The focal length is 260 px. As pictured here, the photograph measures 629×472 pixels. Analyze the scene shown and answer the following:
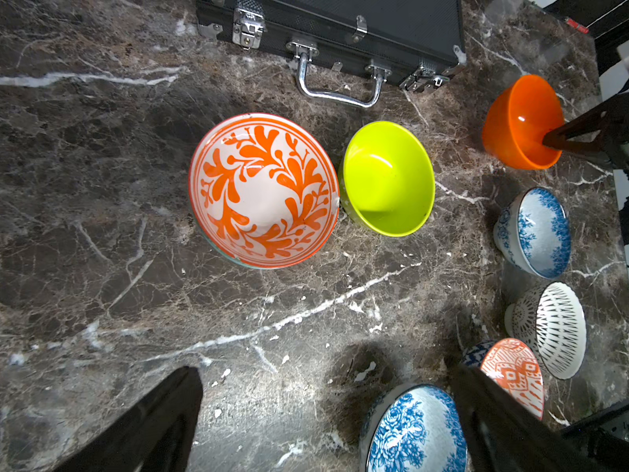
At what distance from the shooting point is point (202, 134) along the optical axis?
0.254m

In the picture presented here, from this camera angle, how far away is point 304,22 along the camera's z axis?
0.246 metres

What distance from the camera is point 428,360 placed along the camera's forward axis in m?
0.322

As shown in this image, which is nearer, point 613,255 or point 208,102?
point 208,102

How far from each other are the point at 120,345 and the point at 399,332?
271 mm

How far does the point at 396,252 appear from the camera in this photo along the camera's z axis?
0.319 metres

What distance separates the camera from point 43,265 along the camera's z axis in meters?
0.207

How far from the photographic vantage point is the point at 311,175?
237mm

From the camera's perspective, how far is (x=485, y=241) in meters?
0.376

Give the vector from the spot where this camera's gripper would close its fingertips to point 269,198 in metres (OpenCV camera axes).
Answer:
(-0.046, -0.081, 0.149)

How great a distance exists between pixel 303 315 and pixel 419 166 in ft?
0.633

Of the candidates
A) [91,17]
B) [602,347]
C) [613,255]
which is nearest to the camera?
[91,17]

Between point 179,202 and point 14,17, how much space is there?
0.177m

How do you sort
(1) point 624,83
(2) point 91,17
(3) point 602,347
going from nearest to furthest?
1. (2) point 91,17
2. (3) point 602,347
3. (1) point 624,83

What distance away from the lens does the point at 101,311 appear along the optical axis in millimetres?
217

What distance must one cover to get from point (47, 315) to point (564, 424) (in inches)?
25.85

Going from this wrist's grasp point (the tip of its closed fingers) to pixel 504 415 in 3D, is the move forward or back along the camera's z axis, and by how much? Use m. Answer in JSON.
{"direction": "back", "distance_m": 0.027}

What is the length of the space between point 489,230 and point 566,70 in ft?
1.357

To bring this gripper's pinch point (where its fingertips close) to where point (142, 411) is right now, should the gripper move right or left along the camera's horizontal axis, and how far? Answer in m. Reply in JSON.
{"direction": "left", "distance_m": 0.052}

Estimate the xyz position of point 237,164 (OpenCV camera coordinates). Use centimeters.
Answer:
(-6.6, -5.8, 22.9)

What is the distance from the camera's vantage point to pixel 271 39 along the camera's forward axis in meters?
0.265

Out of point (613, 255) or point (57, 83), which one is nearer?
point (57, 83)

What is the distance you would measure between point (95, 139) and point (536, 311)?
48.5 centimetres

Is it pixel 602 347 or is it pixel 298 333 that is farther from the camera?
pixel 602 347

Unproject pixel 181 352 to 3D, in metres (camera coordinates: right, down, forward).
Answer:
(-0.112, 0.092, 0.233)

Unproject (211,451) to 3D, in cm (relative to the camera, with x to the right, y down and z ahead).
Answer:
(-8.7, 17.1, 23.4)

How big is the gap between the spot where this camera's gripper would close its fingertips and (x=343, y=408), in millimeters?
220
